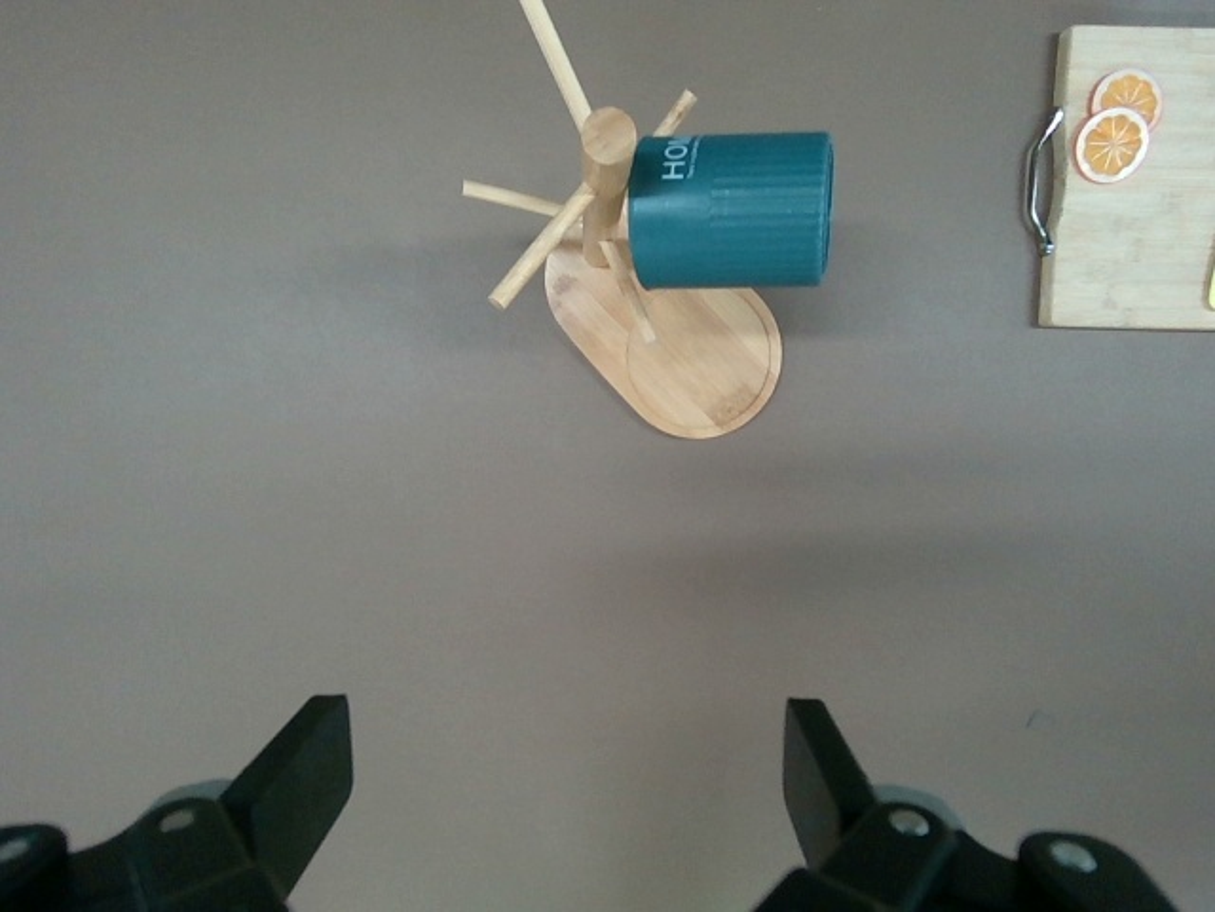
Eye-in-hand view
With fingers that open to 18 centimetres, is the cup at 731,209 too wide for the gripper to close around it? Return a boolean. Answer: False
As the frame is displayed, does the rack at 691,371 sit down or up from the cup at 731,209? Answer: Down
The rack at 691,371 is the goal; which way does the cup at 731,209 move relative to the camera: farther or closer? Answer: Farther
